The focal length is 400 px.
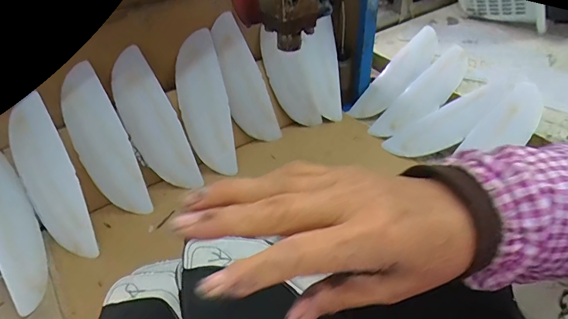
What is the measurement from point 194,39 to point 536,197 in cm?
50.7

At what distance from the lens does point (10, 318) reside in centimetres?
46.1

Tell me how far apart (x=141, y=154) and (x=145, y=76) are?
11.7cm

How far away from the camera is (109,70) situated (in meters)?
0.561

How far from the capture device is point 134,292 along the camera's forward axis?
41.1cm

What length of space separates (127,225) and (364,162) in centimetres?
39.7

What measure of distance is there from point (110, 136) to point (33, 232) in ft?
0.516

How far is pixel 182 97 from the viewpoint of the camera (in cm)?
62.4

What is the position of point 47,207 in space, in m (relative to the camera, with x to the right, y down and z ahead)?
(-0.310, 0.063, 0.529)

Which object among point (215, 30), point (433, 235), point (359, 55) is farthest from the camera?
point (359, 55)

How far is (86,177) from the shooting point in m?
0.576

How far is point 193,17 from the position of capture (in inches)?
23.04

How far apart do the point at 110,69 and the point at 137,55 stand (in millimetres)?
41

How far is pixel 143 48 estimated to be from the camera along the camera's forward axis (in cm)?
56.8

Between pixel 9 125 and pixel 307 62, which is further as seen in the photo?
pixel 307 62

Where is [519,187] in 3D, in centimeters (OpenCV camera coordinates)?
(13.2, 1.6, 22.6)

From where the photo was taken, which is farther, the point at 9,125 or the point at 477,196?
the point at 9,125

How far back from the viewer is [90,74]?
0.536 meters

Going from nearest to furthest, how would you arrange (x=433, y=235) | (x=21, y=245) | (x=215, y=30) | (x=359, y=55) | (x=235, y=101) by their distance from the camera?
(x=433, y=235) → (x=21, y=245) → (x=215, y=30) → (x=235, y=101) → (x=359, y=55)

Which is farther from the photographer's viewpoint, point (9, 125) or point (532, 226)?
point (9, 125)

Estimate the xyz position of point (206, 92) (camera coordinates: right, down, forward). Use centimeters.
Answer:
(-12.0, -10.3, 62.3)

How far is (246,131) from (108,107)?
226 mm

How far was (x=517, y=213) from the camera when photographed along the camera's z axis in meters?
0.225
